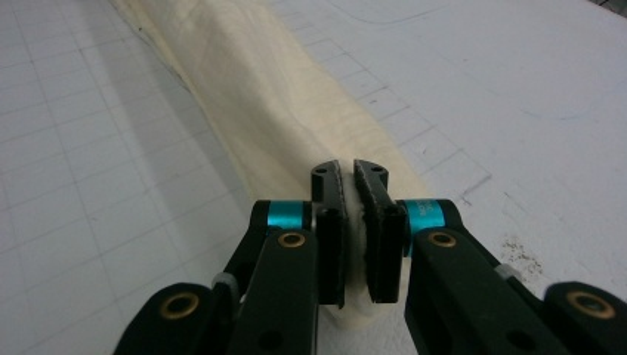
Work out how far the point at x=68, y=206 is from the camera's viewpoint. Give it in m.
0.130 m
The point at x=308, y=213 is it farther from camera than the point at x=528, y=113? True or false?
False
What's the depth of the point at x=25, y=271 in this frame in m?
0.114 m
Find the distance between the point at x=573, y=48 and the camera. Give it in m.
0.246 m
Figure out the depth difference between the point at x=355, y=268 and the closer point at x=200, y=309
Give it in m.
0.033 m
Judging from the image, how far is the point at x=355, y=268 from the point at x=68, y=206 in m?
0.120 m
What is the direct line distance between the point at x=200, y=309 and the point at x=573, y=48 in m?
0.316 m
